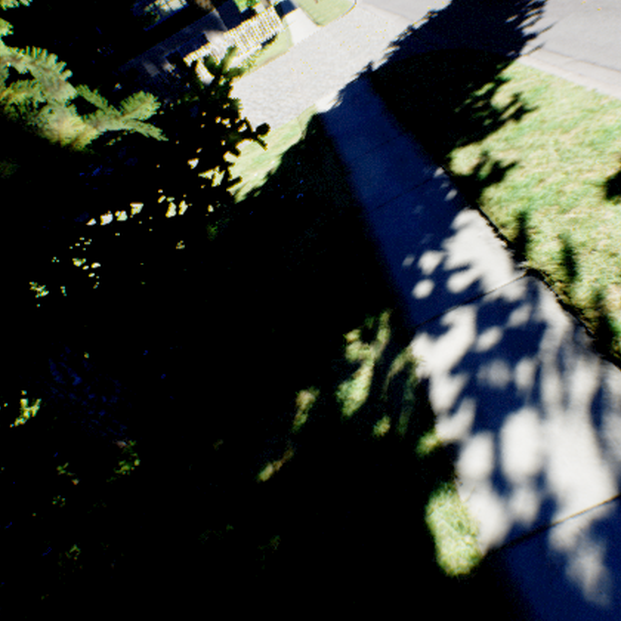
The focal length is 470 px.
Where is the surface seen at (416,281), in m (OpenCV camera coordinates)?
(1.00, -0.28, 4.28)

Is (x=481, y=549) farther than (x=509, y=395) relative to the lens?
No

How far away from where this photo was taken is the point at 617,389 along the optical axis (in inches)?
105

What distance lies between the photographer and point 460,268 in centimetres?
409

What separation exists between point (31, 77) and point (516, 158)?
4.41 meters

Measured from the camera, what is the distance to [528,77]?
19.7 ft

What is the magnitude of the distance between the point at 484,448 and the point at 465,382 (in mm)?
520

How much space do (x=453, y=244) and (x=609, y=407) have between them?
84.7 inches

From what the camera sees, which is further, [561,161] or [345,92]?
[345,92]

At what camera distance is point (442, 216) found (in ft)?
15.7

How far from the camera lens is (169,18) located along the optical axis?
1028 inches

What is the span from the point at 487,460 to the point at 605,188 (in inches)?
105

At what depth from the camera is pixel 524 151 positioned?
15.8 feet

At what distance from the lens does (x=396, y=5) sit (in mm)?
14828

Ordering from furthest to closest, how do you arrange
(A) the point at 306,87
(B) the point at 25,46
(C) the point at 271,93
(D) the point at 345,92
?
(C) the point at 271,93, (A) the point at 306,87, (D) the point at 345,92, (B) the point at 25,46

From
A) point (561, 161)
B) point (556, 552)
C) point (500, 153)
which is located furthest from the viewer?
point (500, 153)

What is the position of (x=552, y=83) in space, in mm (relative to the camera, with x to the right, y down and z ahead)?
(3141, -2937, 5566)

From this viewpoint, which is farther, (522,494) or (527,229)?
(527,229)

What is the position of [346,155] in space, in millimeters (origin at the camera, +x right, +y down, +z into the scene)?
(605, -2471, 7300)

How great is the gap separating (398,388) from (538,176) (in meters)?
2.63

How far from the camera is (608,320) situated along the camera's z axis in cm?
297

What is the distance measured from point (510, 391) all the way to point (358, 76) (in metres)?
9.63

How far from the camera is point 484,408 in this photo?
120 inches
